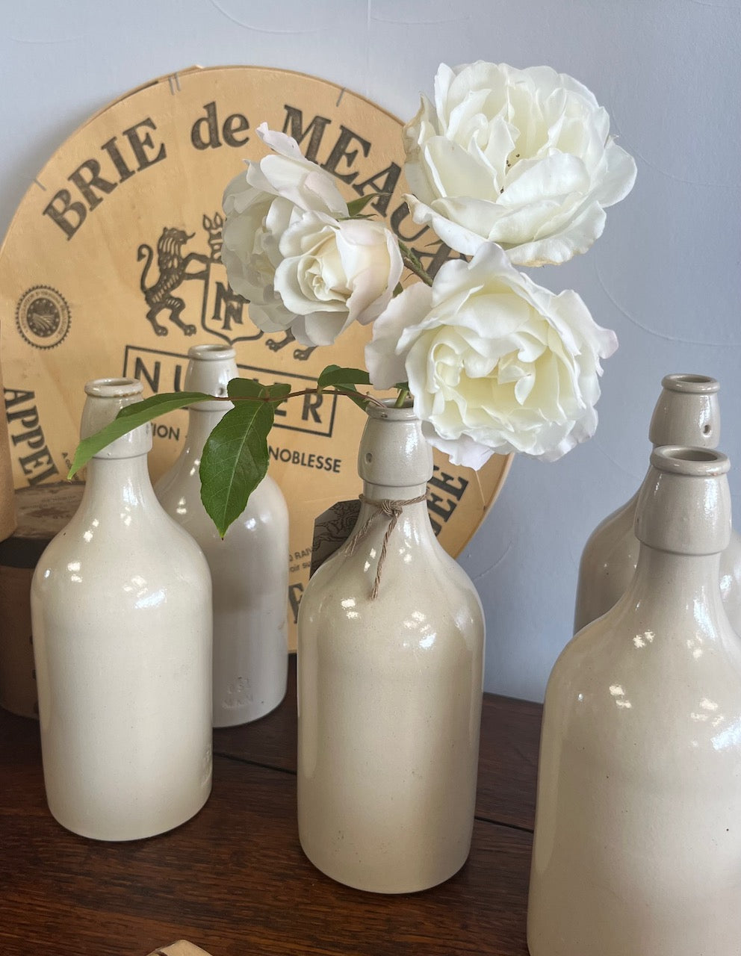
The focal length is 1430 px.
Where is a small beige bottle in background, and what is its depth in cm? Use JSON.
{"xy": [235, 557], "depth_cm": 79.3}
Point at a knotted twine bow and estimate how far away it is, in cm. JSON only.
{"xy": [388, 512], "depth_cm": 65.1}
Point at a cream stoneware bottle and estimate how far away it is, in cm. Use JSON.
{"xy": [390, 686], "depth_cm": 65.5}
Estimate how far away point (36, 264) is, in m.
0.857
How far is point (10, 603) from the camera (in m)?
0.805
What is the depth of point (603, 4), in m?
0.768
